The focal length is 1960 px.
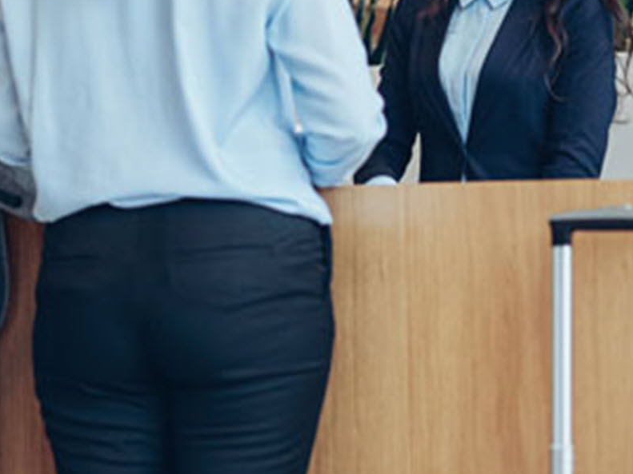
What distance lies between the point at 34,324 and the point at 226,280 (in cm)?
34

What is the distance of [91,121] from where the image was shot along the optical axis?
194 centimetres

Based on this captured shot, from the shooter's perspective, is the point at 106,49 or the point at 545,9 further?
the point at 545,9

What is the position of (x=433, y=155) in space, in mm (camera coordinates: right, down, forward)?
(169, -118, 2847)

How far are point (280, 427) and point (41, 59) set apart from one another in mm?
434

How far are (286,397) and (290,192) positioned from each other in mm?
204

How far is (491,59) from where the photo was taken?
2.74 meters

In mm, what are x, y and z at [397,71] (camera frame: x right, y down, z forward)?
(118, -243, 2882)

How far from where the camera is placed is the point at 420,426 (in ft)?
7.08

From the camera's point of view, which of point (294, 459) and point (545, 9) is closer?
point (294, 459)

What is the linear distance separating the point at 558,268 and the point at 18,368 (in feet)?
2.58

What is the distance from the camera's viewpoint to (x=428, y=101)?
2824mm

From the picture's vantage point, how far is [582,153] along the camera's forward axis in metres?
2.63

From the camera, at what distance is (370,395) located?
7.17 feet

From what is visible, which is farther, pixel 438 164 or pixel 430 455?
pixel 438 164

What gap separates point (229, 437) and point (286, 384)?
0.08 metres

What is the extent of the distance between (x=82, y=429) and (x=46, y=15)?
1.35ft

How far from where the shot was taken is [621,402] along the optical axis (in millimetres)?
2035

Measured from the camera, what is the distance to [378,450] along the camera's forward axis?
2.19 meters

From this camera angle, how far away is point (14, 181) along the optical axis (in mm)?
2159

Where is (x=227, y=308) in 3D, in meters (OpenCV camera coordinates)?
(-0.08, 0.07, 1.90)
